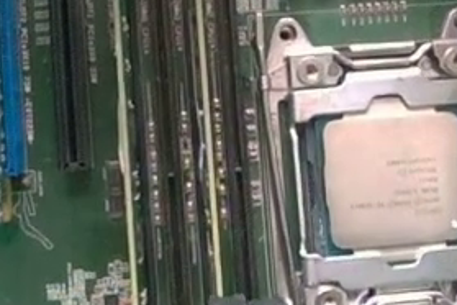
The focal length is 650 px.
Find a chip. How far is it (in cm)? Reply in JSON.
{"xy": [397, 163], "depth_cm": 19.6}
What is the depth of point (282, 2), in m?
0.205
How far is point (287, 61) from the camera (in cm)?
20.1
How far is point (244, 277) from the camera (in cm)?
19.7
